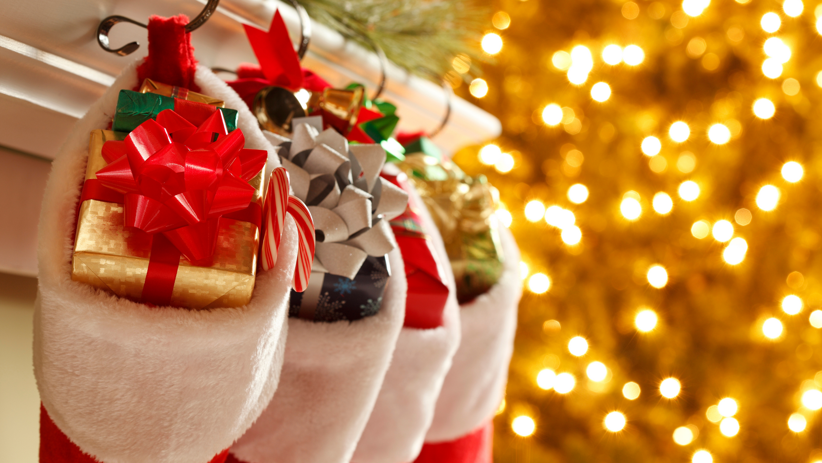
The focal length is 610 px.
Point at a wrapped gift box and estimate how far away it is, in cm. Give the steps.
Position in the image: (134, 247)
Endpoints: (78, 221), (252, 280)
Apparent span = √((252 − 78)² + (280 − 221)²) = 184 px
Actual span ≈ 9.4 cm
Distance = focal length × actual span / apparent span = 610 × 9.4 / 184 = 31.2 cm
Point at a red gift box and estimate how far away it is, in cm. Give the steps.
Position in the image: (418, 266)
Endpoints: (400, 175), (432, 327)
Apparent span = √((432 − 400)² + (327 − 175)²) = 155 px
Actual span ≈ 11.8 cm
Distance = focal length × actual span / apparent span = 610 × 11.8 / 155 = 46.4 cm
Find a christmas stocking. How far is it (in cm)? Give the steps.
Position in the image: (477, 370)
Endpoints: (450, 462), (510, 233)
Apparent span = √((510 − 450)² + (462 − 233)²) = 237 px
Actual span ≈ 22.3 cm
Distance = focal length × actual span / apparent span = 610 × 22.3 / 237 = 57.4 cm
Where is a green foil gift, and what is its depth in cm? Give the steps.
Position in the image: (461, 220)
Endpoints: (432, 156), (489, 287)
Apparent span = √((489 − 432)² + (287 − 156)²) = 143 px
Actual span ≈ 13.3 cm
Distance = focal length × actual span / apparent span = 610 × 13.3 / 143 = 56.7 cm
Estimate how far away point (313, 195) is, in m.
0.394
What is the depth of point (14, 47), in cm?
38.7
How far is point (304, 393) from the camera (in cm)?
41.2
